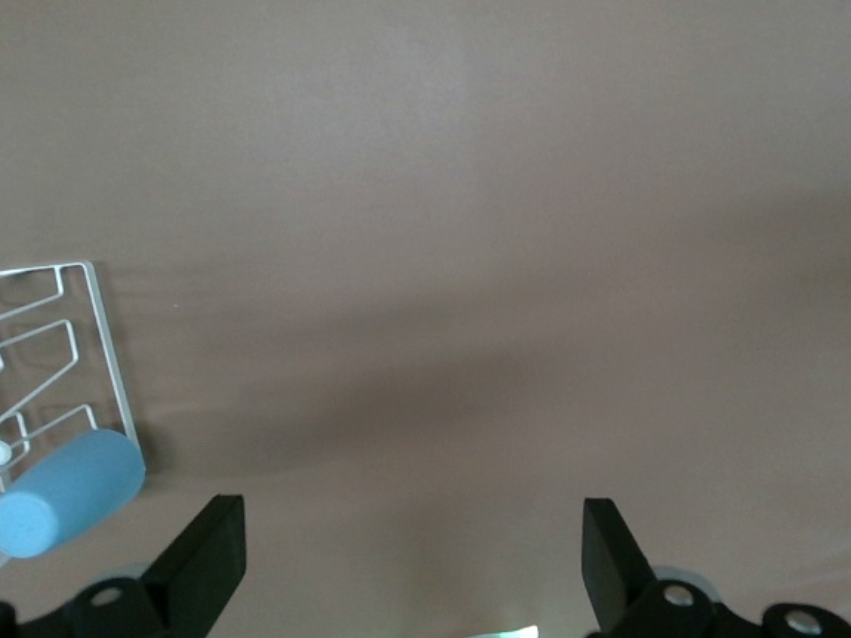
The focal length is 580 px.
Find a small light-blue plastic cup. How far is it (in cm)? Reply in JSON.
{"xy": [95, 475], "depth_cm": 50.0}
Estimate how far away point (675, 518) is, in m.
0.67
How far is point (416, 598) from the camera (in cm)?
66.2
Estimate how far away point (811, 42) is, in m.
0.57
